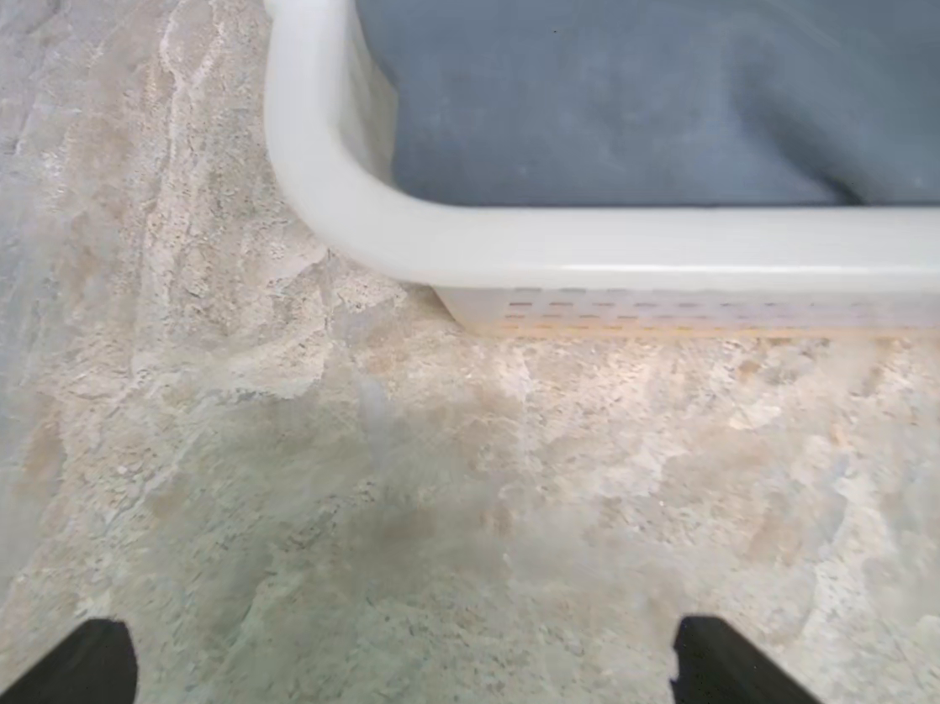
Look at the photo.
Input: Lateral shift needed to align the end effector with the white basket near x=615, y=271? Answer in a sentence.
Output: For the fingers to line up with the white basket near x=615, y=271, the hand should shift 3.2 centimeters right.
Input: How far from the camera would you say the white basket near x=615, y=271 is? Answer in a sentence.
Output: In this image, the depth of the white basket near x=615, y=271 is roughly 8.5 centimeters.
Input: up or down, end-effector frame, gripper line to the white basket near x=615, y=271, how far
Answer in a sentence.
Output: In the end effector frame, the vertical misalignment between the approach axis and the white basket near x=615, y=271 is 5.6 centimeters up.
